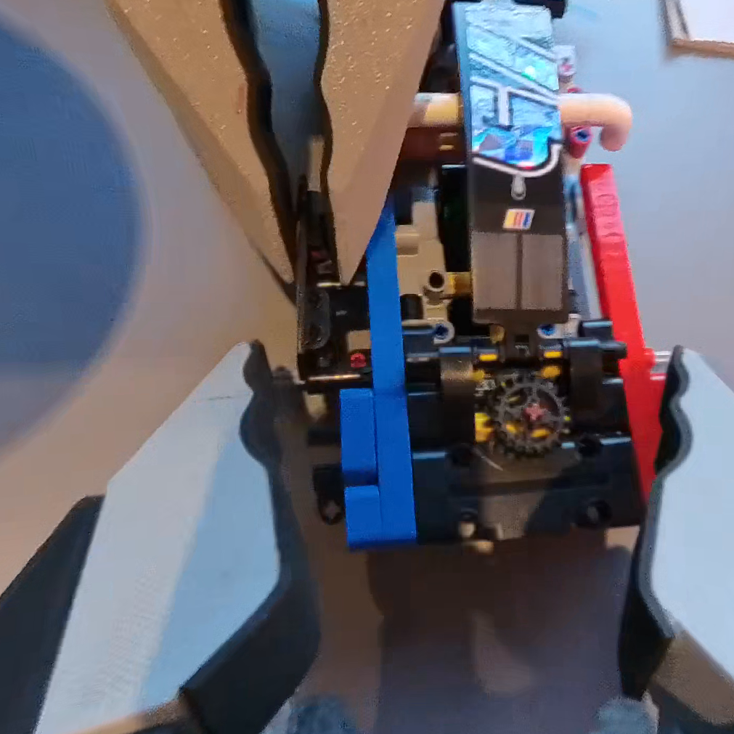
A string stretched from the lego model near (495, 366) to point (335, 601) would measure 8.7 cm.
A string stretched from point (205, 392) to point (692, 112) would measure 22.0 cm.
A string stretched from point (469, 716) to point (666, 91) would measure 24.0 cm.
